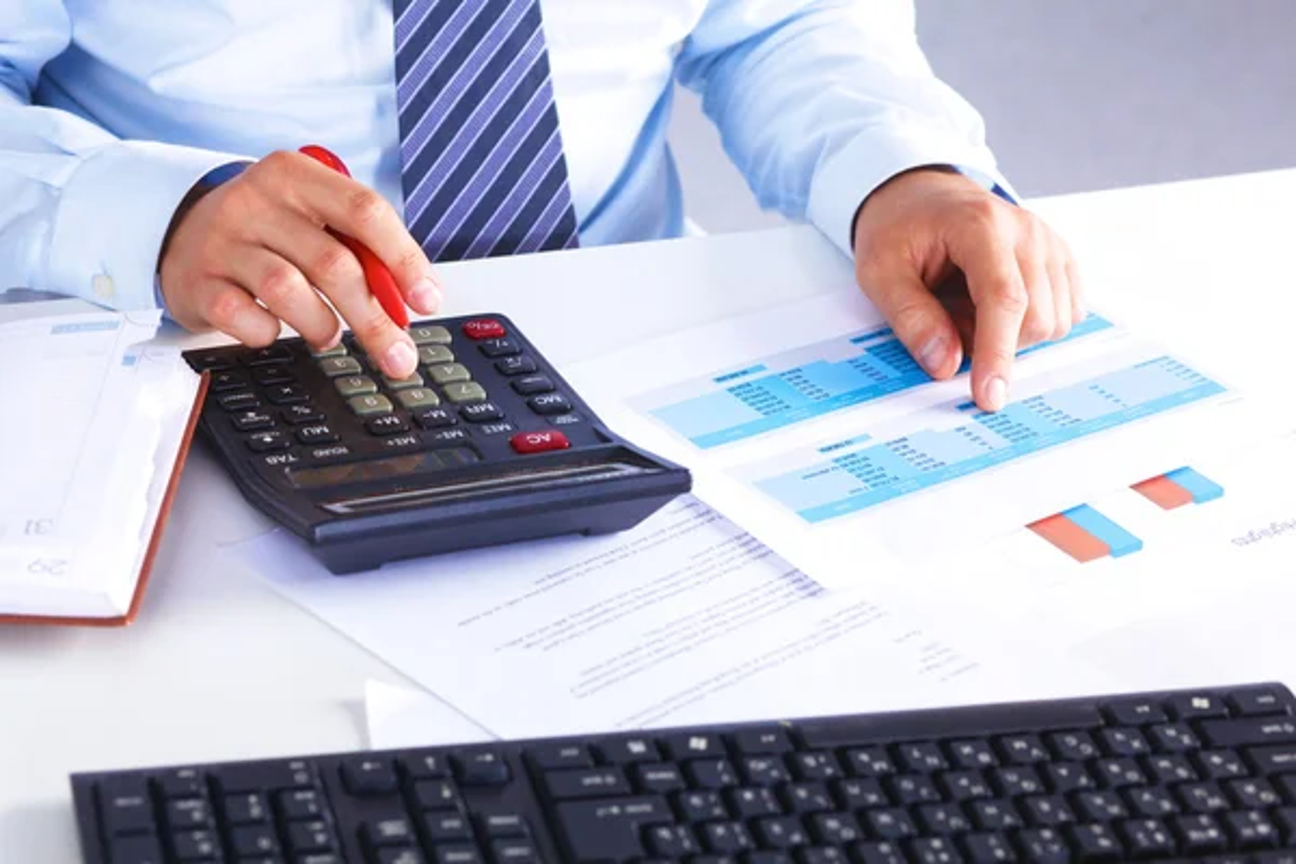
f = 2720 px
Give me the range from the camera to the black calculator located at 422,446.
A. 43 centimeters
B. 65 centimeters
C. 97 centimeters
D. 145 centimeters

C. 97 centimeters

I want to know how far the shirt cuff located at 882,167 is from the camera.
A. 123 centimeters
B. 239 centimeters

A. 123 centimeters

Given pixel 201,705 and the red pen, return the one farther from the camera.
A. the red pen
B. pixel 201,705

A. the red pen

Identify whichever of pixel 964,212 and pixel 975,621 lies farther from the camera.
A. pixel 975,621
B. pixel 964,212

B. pixel 964,212

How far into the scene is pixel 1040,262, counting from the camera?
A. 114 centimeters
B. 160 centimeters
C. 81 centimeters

A. 114 centimeters

